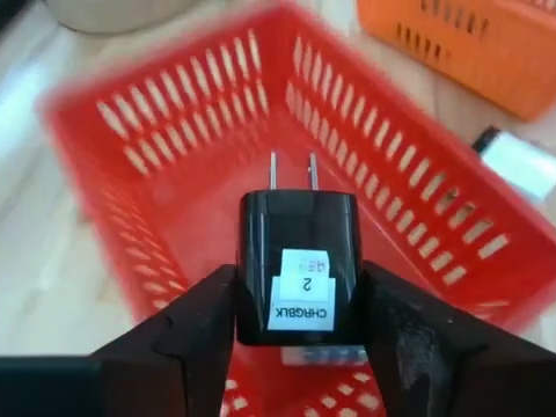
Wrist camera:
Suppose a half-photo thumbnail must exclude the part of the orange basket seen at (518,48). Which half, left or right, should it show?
left
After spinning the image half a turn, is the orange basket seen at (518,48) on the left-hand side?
yes
